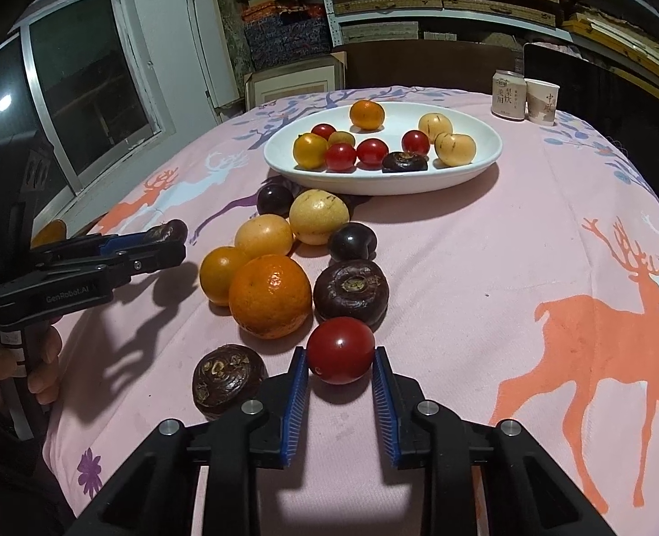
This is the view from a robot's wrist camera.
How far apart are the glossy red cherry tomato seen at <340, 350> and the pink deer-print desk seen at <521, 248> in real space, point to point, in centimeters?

15 centimeters

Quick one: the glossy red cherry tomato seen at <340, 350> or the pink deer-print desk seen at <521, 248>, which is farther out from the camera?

The pink deer-print desk

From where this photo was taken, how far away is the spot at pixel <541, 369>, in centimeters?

10 centimeters

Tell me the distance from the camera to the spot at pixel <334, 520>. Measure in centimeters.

8 centimeters

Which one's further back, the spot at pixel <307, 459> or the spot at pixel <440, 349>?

The spot at pixel <440, 349>

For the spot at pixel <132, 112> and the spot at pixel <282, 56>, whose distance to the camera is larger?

The spot at pixel <282, 56>

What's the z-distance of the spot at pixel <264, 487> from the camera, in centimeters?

9 centimeters

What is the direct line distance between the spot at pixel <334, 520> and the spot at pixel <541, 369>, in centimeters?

12 centimeters

